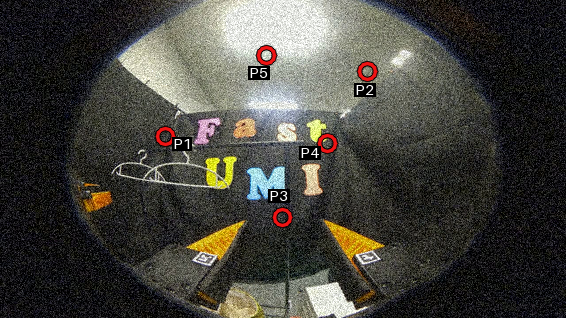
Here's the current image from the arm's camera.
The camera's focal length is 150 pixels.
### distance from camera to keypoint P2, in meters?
approximately 1.63 meters

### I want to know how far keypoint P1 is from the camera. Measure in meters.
approximately 1.06 meters

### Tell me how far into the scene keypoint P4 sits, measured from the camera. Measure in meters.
approximately 1.27 meters

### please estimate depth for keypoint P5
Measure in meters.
approximately 1.59 meters

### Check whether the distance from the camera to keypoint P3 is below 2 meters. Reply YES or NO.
YES

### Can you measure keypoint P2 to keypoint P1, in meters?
approximately 3.10 meters

